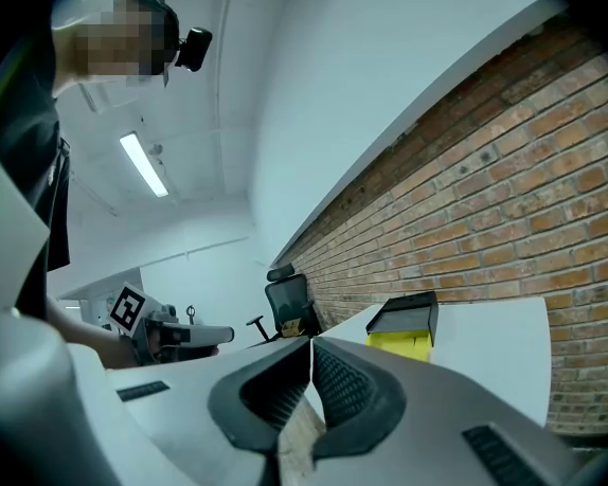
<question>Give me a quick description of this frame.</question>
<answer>A wide-angle wrist view shows dark gripper jaws in a white room with a brick wall, an office chair, a dark and yellow container on a white surface, and a person at left with a second device bearing a square marker.</answer>
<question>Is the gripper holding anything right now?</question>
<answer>no clear object between the jaws</answer>
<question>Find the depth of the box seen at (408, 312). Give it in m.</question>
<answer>0.45 m</answer>
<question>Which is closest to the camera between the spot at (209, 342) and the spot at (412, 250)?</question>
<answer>The spot at (209, 342)</answer>
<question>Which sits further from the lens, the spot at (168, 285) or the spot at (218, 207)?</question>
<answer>The spot at (218, 207)</answer>
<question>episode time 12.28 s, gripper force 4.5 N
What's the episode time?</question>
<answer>The episode time is 12.28 s.</answer>
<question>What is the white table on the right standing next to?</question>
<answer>a brick wall</answer>
